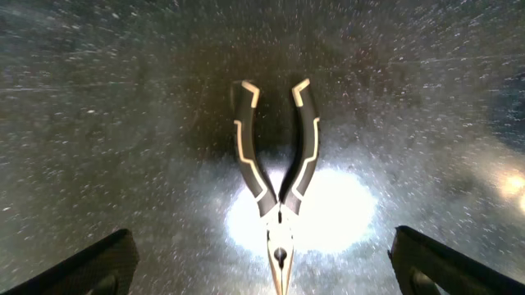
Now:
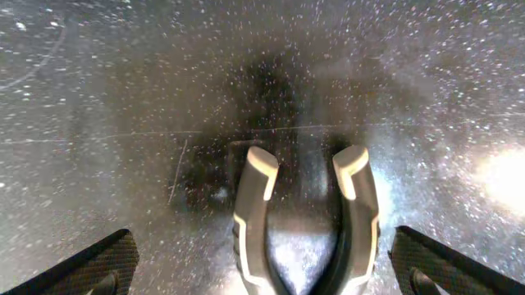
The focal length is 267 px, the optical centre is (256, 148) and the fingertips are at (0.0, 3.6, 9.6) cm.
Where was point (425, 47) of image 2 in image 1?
[340, 25]
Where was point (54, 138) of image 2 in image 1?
[127, 80]
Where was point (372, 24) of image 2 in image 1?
[309, 13]
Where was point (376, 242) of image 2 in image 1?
[318, 135]
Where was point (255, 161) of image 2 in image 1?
[246, 85]
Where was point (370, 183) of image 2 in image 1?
[311, 98]
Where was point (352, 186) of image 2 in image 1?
[300, 98]
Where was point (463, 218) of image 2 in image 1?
[374, 128]
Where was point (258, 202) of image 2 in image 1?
[248, 108]
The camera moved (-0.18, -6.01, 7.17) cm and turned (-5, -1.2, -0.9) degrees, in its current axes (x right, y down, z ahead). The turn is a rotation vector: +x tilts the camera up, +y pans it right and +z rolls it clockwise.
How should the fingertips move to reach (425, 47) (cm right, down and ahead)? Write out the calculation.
Match in image 1: (340, 25)
Lens distortion: small
Corrected for the turn = (340, 25) rotated by (5, 1.2, 0.9) degrees = (352, -4)
Parallax in x = 352 - 425 = -73 px
Pixels from centre = 352 - 256 = 96 px
Depth = (focal length * move right - pixels from centre * move ahead) / parallax = (267 * (-0.18) - 96 * 7.17) / (-73) = (-48.06 - 688.32) / (-73) = -736.38 / (-73) = 10.1 cm
Right of the camera = (x - centre x) * depth / focal length = (425 - 256) * 10.1 / 267 = 6.4 cm
Down from the camera = (y - centre y) * depth / focal length = (47 - 148) * 10.1 / 267 = -3.8 cm
Offset = (right, down, depth) - fingertips = (6.4, -3.8, 10.1) - (0.0, 3.6, 9.6) = (6.4, -7.4, 0.5) cm
Is that point where the fingertips would close? no
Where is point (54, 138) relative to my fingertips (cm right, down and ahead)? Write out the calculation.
Match in image 1: (127, 80)
Lens distortion: small
Corrected for the turn = (127, 80) rotated by (5, 1.2, 0.9) degrees = (132, 53)
Parallax in y = 53 - 138 = -85 px
Pixels from centre = 53 - 148 = -95 px
Depth = (focal length * move down - pixels from centre * move ahead) / parallax = (267 * (-6.01) - (-95) * 7.17) / (-85) = (-1604.67 - (-681.15)) / (-85) = -923.52 / (-85) = 10.9 cm
Right of the camera = (x - centre x) * depth / focal length = (54 - 256) * 10.9 / 267 = -8.2 cm
Down from the camera = (y - centre y) * depth / focal length = (138 - 148) * 10.9 / 267 = -0.4 cm
Offset = (right, down, depth) - fingertips = (-8.2, -0.4, 10.9) - (0.0, 3.6, 9.6) = (-8.2, -4.0, 1.3) cm
Is that point where the fingertips would close? no
